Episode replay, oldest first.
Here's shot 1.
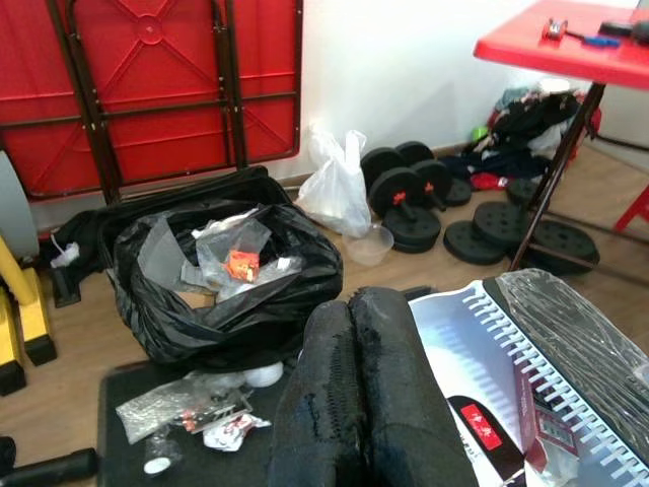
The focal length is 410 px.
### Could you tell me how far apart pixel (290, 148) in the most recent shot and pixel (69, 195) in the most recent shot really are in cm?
68.0

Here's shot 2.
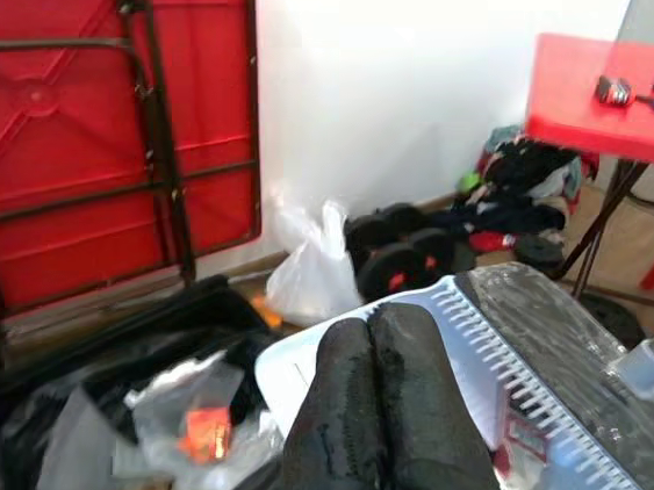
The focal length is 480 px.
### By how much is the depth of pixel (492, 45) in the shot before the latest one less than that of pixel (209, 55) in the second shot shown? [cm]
17.0

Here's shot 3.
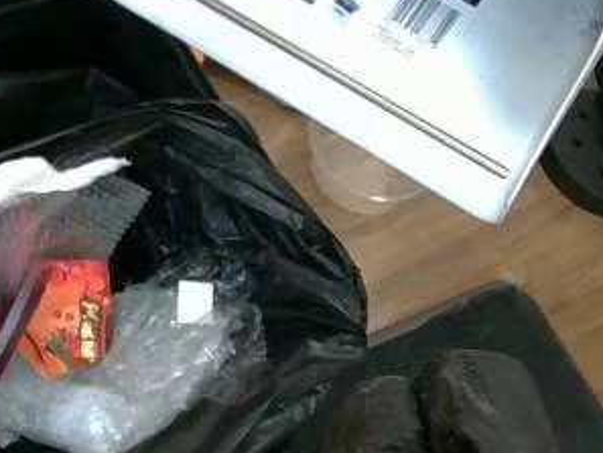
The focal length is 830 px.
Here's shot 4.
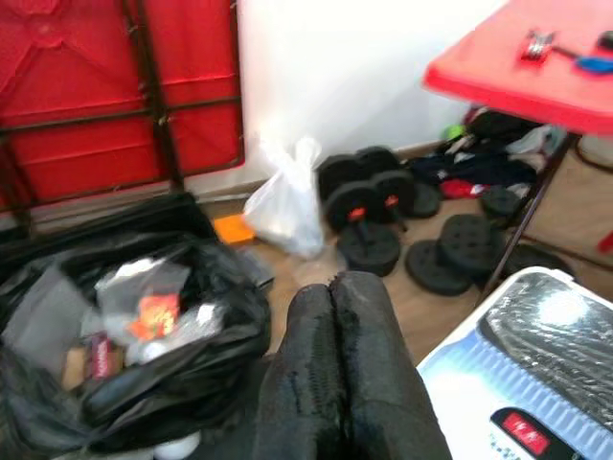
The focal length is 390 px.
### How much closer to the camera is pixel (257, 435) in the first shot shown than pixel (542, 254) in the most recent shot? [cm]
27.6

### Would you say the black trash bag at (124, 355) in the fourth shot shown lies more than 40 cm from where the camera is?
Yes

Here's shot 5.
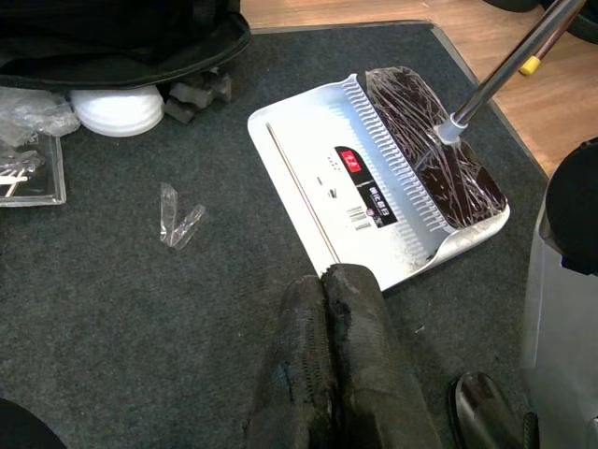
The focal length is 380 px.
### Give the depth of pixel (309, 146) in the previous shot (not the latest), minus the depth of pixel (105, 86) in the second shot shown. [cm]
29.3

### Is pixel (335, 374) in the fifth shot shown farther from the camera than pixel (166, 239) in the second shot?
No

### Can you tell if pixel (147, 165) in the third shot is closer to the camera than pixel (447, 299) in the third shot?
Yes

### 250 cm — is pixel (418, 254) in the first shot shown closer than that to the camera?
Yes

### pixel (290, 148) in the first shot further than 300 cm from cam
No

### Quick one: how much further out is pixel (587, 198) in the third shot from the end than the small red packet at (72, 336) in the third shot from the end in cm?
43.2

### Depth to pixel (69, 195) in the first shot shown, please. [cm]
115.5

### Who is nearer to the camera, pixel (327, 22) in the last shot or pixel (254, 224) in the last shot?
pixel (254, 224) in the last shot

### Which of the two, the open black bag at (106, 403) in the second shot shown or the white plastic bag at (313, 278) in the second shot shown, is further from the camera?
white plastic bag

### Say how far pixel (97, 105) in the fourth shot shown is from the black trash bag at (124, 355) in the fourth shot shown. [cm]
58.7

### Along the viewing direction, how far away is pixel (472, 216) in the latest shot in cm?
38.5

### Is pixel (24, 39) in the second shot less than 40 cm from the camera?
No

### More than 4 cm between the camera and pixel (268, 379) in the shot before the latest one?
Yes

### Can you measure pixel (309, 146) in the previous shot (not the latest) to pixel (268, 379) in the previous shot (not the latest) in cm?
111.4

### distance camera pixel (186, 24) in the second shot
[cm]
89.2

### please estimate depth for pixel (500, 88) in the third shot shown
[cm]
41.4

